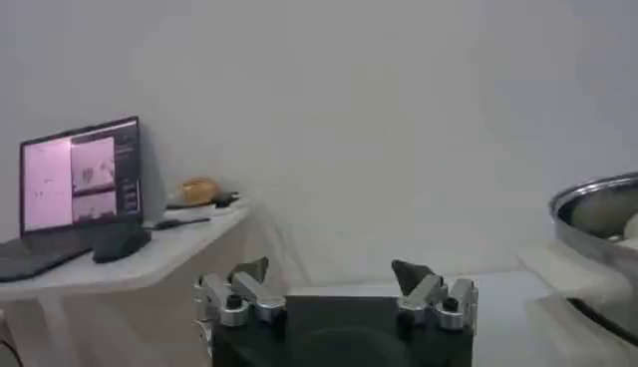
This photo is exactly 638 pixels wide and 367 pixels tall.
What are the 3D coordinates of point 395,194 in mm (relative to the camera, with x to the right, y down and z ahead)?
(162, 22, 680)

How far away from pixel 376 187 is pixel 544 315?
1.323ft

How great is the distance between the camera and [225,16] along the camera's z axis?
27.87 inches

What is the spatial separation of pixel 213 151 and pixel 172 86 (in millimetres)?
180

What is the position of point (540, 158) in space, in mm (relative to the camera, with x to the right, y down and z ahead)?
(411, -48, 599)

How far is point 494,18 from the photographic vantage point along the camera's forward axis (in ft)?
1.898

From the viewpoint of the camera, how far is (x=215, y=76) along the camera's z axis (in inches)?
29.02

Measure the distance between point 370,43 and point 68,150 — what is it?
771 mm

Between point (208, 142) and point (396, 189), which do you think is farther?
point (208, 142)

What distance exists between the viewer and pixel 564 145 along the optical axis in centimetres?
58.4

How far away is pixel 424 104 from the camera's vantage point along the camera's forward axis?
2.088ft

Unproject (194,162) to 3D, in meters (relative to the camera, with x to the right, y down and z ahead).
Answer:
(-0.290, -0.053, 0.782)

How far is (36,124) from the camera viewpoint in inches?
34.80

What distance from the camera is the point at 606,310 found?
25.3 centimetres

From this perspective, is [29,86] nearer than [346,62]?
No

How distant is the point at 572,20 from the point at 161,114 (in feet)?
2.758

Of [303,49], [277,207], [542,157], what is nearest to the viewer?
[542,157]

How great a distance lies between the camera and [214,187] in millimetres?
710

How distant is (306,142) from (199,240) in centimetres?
29.9

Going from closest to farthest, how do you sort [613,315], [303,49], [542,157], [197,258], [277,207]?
[613,315] → [542,157] → [303,49] → [277,207] → [197,258]

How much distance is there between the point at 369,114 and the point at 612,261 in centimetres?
48.0

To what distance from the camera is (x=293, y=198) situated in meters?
0.737

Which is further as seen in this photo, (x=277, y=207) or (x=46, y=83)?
(x=46, y=83)
